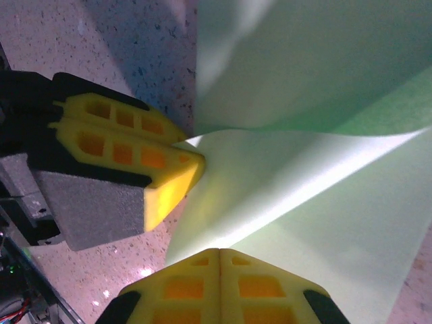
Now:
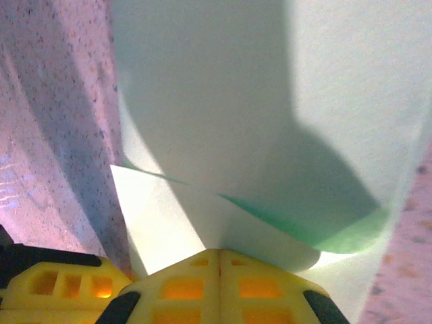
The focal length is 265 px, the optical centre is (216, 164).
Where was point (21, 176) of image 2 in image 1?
hidden
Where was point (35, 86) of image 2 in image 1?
[74, 44]
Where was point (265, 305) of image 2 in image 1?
on the gripper
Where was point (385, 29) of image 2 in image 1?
out of view
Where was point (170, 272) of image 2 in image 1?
on the gripper
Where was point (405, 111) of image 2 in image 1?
out of view
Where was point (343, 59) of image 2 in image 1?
out of view
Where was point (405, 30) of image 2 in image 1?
out of view
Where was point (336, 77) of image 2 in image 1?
out of view
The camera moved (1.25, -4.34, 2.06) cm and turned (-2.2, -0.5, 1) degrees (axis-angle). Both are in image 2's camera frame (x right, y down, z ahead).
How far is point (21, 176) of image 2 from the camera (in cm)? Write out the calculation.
Match in image 1: hidden, so can't triangulate
Depth ≈ 23.1 cm
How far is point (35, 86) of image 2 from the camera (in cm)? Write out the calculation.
Match in image 1: (74, 44)
Lens distortion: small
Without the rotation = (74, 44) rotated by (2.2, 0.5, -1) degrees = (72, 35)
Disparity in y = 35 - 86 = -51 px
Pixels from centre = 35 - 164 = -129 px
Depth = (focal length * move down - pixels from centre * move ahead) / disparity = (265 * (-4.34) - (-129) * 2.06) / (-51) = (-1150.1 - (-265.74)) / (-51) = -884.36 / (-51) = 17.3 cm
